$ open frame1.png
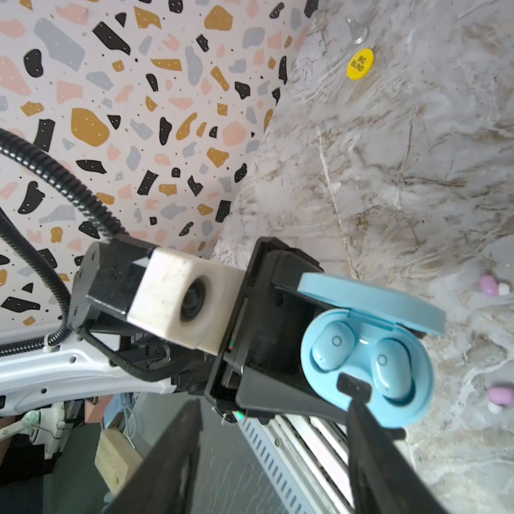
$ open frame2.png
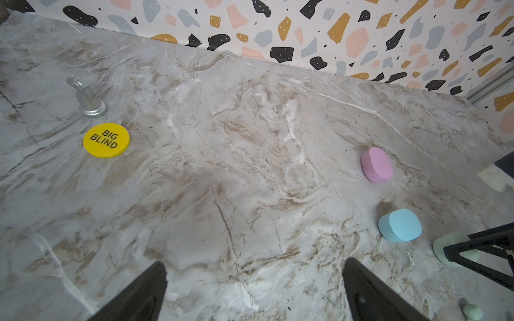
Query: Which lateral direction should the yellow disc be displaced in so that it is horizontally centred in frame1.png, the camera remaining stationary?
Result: left
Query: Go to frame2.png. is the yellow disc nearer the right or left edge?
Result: left
